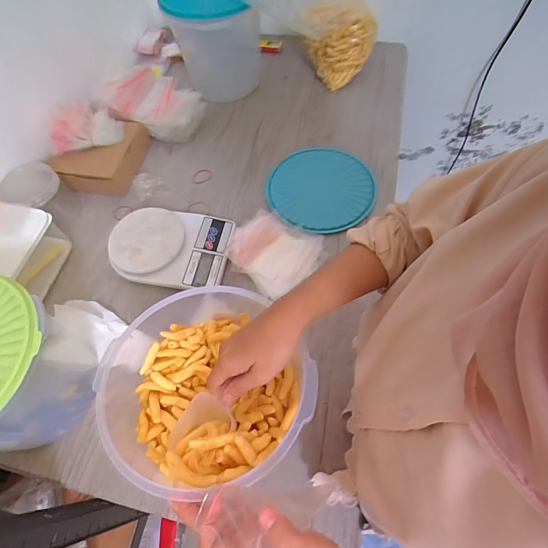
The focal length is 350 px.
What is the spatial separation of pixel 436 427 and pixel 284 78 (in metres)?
0.85

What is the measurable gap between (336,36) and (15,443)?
36.53 inches

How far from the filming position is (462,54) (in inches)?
38.74

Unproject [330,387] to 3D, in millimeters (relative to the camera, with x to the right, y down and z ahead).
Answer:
(85, 170, 530)

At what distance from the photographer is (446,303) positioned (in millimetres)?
277

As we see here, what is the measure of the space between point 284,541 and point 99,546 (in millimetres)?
664

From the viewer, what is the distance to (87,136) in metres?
0.71

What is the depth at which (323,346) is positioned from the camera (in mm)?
562

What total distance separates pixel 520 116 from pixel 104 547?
4.912ft

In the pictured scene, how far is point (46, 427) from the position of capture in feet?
1.66

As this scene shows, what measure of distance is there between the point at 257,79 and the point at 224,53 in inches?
8.25

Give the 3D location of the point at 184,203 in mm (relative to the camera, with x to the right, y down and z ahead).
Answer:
(-178, -140, 706)

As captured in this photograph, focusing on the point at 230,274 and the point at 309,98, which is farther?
the point at 309,98

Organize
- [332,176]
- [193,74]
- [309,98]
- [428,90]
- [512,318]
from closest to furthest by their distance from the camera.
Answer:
[512,318], [332,176], [309,98], [193,74], [428,90]

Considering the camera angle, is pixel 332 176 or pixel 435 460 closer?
pixel 435 460

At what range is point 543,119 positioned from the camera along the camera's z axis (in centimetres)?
104.7

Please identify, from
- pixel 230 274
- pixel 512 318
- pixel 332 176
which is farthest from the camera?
pixel 332 176

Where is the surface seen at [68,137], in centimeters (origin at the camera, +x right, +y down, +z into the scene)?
(-40.4, -26.9, 69.6)

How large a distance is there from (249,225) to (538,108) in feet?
3.20

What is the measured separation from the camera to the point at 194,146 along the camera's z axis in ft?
2.50

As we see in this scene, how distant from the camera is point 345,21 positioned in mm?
742

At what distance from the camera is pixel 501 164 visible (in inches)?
11.71

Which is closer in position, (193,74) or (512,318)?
(512,318)
